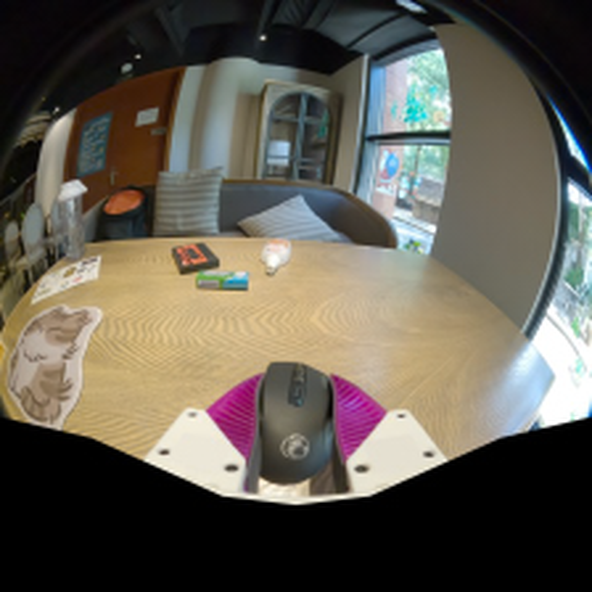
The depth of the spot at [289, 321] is 0.31 m.
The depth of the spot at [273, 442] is 0.10 m.
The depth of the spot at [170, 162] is 2.09 m.
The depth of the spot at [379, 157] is 1.75 m.
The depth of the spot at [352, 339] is 0.29 m.
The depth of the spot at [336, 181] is 2.26 m.
